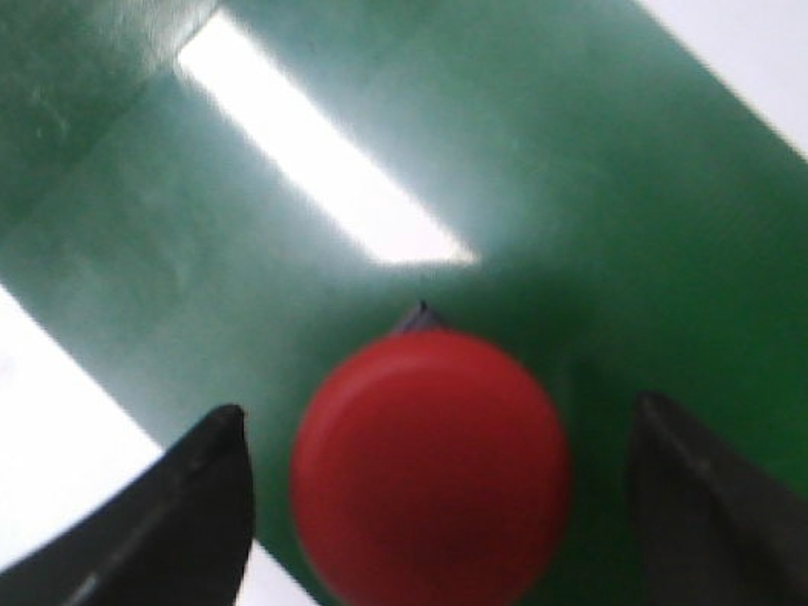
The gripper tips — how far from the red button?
0.008 m
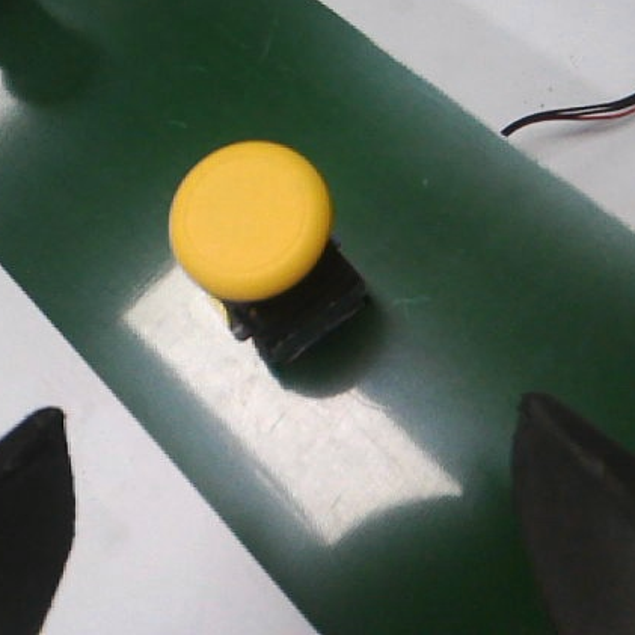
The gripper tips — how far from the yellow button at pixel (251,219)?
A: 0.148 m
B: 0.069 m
B
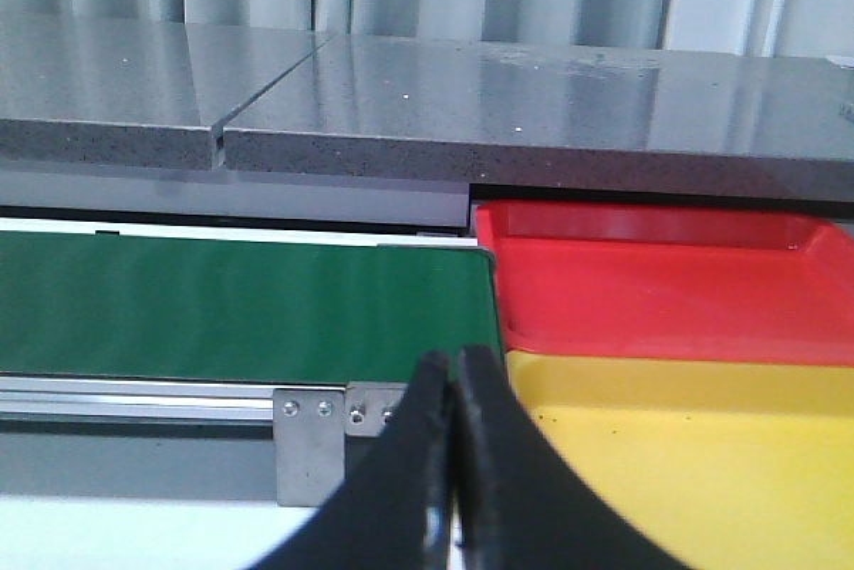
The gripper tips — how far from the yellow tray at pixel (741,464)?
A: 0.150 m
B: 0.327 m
B
